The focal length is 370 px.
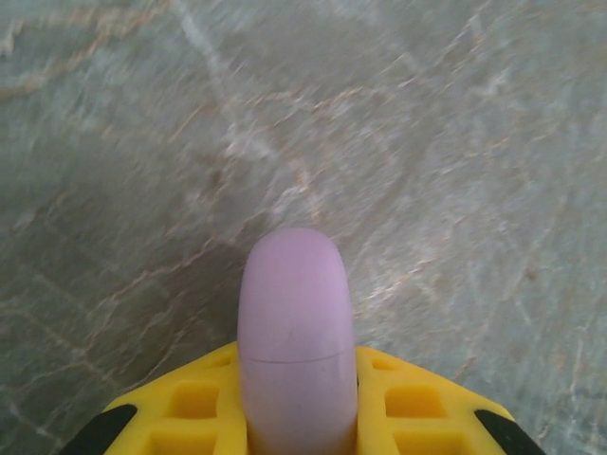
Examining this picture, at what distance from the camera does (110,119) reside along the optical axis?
0.09 metres

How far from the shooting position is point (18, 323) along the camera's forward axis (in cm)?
7.5

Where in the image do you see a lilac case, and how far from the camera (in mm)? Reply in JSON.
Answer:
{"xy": [296, 323], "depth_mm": 58}

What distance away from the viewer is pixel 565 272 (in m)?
0.22

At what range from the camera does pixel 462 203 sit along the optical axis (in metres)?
0.16

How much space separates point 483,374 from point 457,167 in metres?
0.10

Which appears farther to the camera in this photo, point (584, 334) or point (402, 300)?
point (584, 334)

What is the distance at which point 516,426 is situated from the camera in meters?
0.06

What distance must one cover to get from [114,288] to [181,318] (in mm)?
18

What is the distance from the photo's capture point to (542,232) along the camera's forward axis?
0.21 m

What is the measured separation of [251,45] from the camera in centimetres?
10.5

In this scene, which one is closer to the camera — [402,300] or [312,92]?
[312,92]

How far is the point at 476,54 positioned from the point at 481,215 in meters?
0.07

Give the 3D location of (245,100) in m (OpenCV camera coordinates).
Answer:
(-0.015, -0.036, 0.104)

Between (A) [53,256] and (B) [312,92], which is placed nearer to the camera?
(A) [53,256]

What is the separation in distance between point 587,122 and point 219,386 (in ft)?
0.94

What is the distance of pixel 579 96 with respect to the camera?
0.777ft

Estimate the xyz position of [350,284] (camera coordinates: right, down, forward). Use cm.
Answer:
(1.7, 1.9, 12.6)
